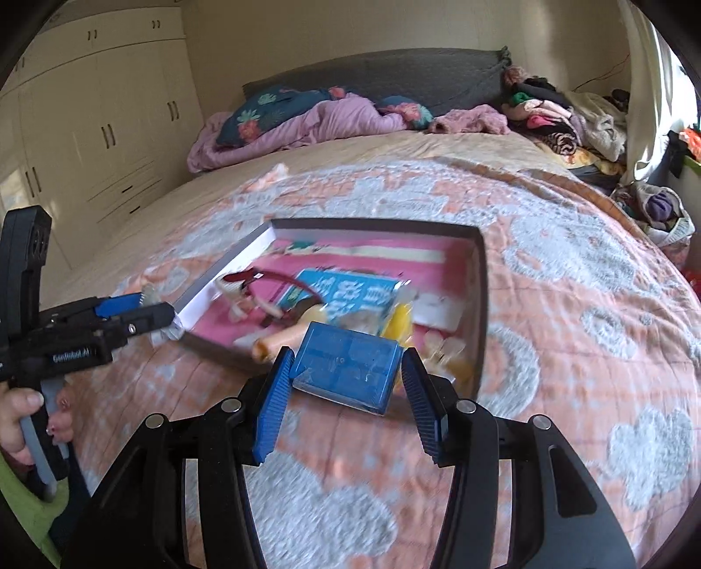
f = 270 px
How much larger is the depth of point [189, 156] than that of the blue case located at [345, 366]? Answer in a sentence.
It's 49.7 inches farther away.
I'd like to know the distance between point [370, 208] and the blue case located at [345, 366]. Tell me briefly.
About 15.2 inches.
Depth reading at point [147, 173]? Tell me briefly.
About 68.9 inches.
camera to point [125, 382] longer than camera to point [252, 100]? Write 1 for yes and 0 for no.
0
